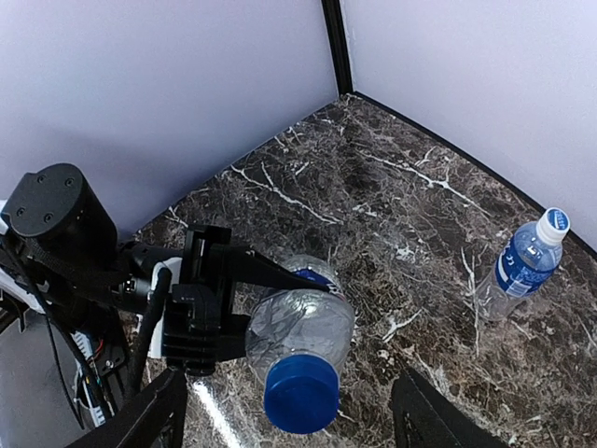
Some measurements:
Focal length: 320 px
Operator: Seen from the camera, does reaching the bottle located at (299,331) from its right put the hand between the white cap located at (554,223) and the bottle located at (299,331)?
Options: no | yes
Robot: yes
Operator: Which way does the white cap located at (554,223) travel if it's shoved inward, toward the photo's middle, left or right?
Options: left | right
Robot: left
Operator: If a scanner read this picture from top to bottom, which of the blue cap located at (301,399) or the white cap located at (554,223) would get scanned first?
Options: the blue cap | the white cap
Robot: the white cap
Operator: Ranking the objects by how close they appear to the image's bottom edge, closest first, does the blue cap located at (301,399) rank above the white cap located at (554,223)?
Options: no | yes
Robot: yes
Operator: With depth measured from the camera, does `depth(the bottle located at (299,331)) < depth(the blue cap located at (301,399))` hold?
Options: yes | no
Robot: no
